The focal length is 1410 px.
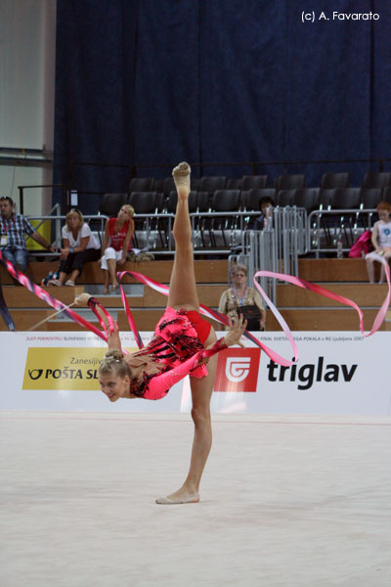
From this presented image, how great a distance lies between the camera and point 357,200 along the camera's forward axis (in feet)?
62.2

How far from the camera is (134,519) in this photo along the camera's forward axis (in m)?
6.31

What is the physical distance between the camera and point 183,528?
597 cm

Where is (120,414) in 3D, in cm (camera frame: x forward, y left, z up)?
(1270, 67, -109)

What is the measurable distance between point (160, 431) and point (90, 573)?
614cm

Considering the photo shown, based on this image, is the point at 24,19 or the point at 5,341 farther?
the point at 24,19

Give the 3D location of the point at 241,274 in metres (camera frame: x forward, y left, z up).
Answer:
(14.27, -0.47, 0.19)

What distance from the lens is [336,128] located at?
75.2 ft

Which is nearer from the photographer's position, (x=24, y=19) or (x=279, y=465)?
(x=279, y=465)

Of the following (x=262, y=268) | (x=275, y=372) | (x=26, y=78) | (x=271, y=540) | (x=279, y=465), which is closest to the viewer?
(x=271, y=540)

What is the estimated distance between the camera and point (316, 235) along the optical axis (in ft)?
62.1

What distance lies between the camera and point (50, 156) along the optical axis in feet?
80.4

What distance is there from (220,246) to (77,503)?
12750mm

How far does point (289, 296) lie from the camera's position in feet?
52.2

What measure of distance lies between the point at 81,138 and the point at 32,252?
4.76 meters

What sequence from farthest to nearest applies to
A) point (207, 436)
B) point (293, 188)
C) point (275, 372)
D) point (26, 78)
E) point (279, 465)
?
1. point (26, 78)
2. point (293, 188)
3. point (275, 372)
4. point (279, 465)
5. point (207, 436)

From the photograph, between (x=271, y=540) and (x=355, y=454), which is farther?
(x=355, y=454)

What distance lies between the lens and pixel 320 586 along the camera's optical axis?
15.0ft

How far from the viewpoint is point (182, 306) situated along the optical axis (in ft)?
24.2

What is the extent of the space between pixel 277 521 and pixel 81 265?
1145cm

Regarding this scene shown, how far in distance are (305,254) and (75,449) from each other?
28.2 feet

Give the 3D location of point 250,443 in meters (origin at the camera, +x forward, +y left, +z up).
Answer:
(9.96, -0.39, -1.06)

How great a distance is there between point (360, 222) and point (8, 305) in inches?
254
